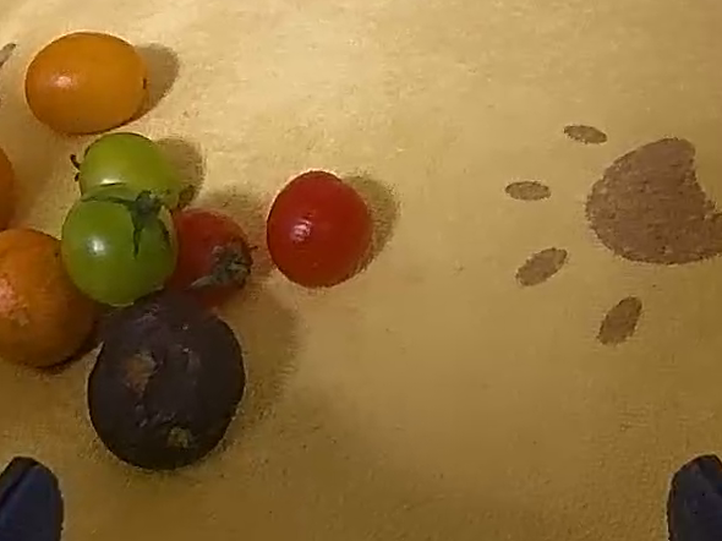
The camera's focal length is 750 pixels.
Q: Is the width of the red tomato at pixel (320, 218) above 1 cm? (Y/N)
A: Y
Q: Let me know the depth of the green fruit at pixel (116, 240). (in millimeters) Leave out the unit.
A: 168
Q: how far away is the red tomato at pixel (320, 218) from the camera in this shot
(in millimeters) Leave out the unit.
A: 184
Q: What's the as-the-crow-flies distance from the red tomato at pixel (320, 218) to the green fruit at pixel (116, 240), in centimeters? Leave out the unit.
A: 4.9
